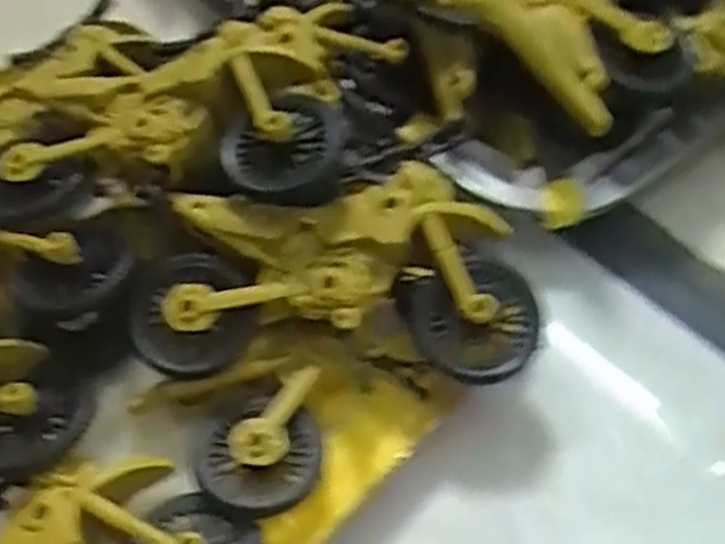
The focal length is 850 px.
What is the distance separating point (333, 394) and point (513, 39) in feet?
0.432

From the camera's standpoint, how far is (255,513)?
0.768 ft

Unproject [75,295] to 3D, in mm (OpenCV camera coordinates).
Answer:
(-85, 7, 250)

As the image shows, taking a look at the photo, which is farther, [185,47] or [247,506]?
[185,47]

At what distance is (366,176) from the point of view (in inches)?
10.68

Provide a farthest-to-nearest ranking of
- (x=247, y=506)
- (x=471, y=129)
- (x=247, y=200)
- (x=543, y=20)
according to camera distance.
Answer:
(x=471, y=129) > (x=543, y=20) > (x=247, y=200) > (x=247, y=506)

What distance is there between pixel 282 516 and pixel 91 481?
2.12 inches

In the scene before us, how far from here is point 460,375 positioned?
0.803 ft

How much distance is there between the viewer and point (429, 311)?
254mm

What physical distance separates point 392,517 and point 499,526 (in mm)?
31

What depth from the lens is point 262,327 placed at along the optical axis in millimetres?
256

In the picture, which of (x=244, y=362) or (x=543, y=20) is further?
(x=543, y=20)

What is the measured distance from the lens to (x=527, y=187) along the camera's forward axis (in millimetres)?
294

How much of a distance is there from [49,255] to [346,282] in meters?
0.089

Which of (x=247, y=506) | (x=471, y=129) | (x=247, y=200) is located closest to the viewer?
(x=247, y=506)

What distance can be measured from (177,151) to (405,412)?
10.7 centimetres

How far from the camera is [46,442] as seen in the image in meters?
0.239

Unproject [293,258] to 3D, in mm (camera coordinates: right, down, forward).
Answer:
(-21, -4, 254)

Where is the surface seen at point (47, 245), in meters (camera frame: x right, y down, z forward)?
(-0.093, -0.008, 0.250)

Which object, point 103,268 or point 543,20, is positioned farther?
point 543,20

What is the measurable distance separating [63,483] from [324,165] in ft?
0.380

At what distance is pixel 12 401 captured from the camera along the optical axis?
239 millimetres

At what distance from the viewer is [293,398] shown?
9.85 inches
